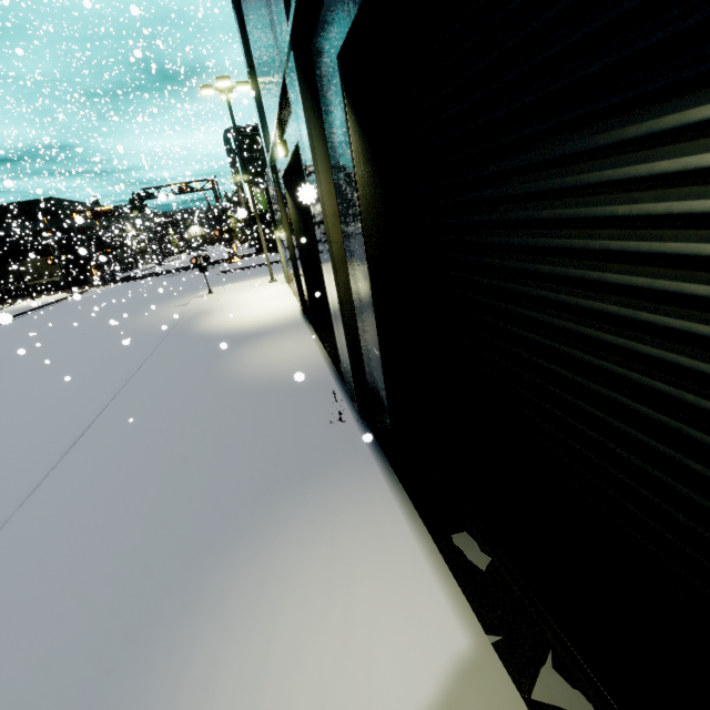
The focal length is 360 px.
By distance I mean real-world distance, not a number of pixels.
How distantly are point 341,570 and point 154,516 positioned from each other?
2.56 m

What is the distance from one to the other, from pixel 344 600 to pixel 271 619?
63cm

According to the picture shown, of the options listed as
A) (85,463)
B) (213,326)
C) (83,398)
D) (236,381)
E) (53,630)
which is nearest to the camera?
(53,630)

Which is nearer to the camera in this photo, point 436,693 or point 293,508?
point 436,693

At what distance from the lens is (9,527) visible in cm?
463

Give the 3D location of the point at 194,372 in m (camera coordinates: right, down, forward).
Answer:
(-4.05, 0.43, 8.97)

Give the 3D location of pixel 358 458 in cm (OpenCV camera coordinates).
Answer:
(5, 139, 474)

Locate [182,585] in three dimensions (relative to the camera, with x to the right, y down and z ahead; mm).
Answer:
(-1665, 2221, 3426)

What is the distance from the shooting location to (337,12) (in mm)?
2957

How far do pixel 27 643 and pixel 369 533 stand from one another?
3.17 m

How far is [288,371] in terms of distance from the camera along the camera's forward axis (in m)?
8.02

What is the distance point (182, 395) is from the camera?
771cm

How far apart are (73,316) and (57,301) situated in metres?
14.3

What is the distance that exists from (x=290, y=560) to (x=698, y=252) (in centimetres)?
374

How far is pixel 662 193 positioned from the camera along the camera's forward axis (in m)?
1.26

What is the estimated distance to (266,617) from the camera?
301 cm

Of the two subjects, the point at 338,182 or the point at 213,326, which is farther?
the point at 213,326

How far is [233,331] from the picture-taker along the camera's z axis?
478 inches

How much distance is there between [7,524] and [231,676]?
13.8ft

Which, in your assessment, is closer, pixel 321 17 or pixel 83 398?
pixel 321 17

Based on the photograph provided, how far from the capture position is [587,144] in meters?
1.49

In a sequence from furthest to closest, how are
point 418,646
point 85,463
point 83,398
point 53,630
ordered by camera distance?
point 83,398, point 85,463, point 53,630, point 418,646

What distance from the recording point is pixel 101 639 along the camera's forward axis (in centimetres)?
307
